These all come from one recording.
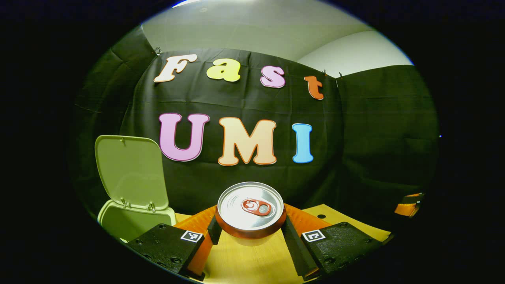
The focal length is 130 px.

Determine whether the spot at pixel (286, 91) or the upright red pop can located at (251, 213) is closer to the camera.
upright red pop can located at (251, 213)
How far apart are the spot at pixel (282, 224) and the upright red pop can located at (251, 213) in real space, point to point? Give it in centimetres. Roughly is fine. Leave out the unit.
3
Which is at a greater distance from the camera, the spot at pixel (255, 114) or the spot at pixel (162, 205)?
spot at pixel (255, 114)
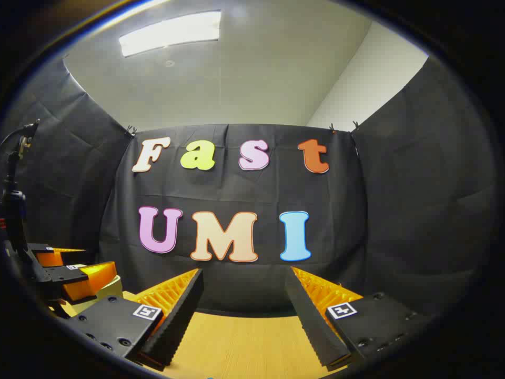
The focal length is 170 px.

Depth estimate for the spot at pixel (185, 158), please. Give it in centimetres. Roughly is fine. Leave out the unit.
111
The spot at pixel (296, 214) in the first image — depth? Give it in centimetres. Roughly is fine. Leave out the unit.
10
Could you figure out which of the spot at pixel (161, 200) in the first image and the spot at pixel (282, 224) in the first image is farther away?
spot at pixel (161, 200) in the first image
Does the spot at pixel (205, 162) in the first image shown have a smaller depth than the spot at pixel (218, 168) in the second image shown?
yes
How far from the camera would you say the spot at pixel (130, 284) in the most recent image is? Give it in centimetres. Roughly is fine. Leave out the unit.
76
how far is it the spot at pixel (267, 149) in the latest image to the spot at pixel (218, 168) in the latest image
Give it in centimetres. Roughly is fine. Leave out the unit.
34
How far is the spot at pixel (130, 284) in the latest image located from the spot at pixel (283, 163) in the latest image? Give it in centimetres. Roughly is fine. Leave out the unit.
134
